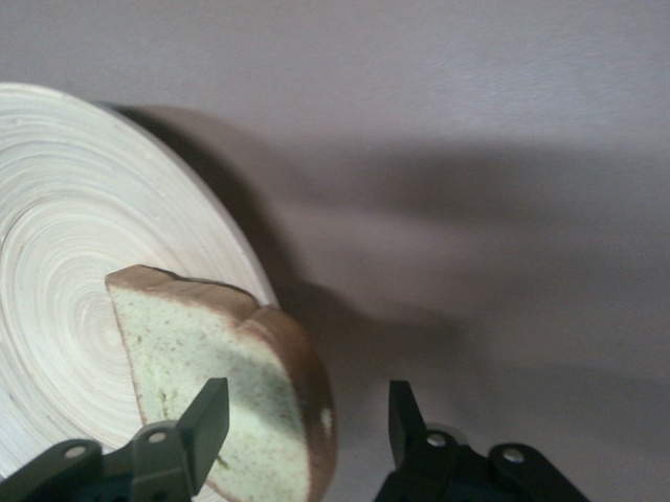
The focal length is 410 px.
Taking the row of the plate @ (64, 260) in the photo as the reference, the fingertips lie below it.
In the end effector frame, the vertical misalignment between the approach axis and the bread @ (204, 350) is 0.014 m up.
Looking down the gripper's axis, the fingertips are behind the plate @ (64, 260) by 0.089 m.
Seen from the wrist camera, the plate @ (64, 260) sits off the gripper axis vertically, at 0.045 m up.
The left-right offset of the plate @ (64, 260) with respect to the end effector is 0.156 m left.
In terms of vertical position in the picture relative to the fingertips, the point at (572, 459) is further down.
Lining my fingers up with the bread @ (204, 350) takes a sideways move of 0.048 m left.
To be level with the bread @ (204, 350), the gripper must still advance 0.017 m.
